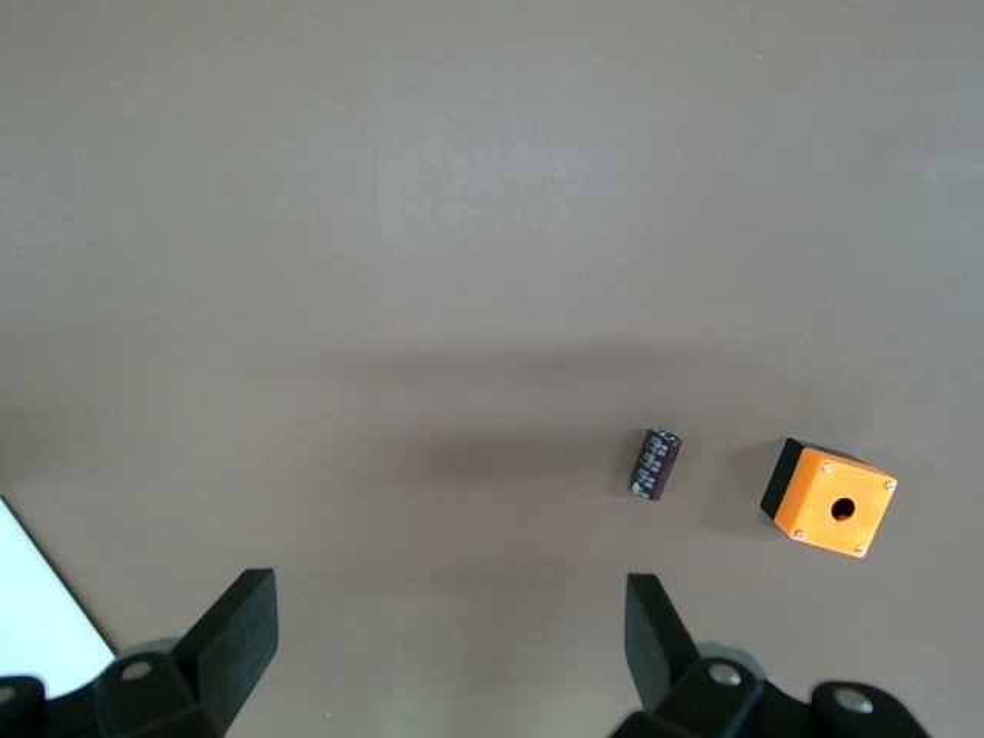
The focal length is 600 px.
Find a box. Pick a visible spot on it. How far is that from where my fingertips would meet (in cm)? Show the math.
Where the fingertips would meet: pixel (456, 588), depth ≈ 16.4 cm
Box: pixel (831, 498), depth ≈ 51.1 cm
Ahead = object depth − fingertip depth = 51.1 − 16.4 = 34.7 cm
Right of the fingertips ≈ 30.1 cm
Down from the fingertips ≈ 5.1 cm
Distance = √(ahead² + right² + down²) = √(34.7² + 30.1² + 5.1²) = 46.2 cm
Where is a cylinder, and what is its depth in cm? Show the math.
Pixel: (657, 463)
Edges: (642, 497), (666, 432)
Size in pixels = √((666 − 642)² + (497 − 432)²) = 69 px
Physical size ≈ 6.5 cm
Depth = focal length × physical size ÷ size in pixels = 600 × 6.5 ÷ 69 = 56.5 cm
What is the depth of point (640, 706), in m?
0.625
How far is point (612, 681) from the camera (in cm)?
61.9
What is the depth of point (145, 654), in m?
0.122
